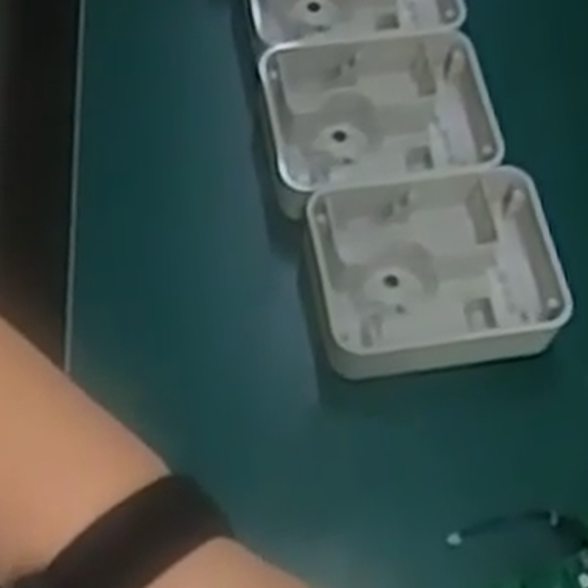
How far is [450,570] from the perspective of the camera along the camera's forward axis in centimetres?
62.6

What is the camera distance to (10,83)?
1490mm

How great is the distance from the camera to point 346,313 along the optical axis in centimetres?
66.2

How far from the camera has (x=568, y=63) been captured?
0.783m

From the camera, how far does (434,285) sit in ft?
2.226

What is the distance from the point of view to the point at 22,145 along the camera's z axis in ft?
4.975

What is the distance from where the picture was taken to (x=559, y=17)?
0.781 metres

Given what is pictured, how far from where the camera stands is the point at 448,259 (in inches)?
26.85

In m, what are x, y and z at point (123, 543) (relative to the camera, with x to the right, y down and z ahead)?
(-0.045, 0.066, 0.336)

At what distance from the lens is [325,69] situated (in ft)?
2.358
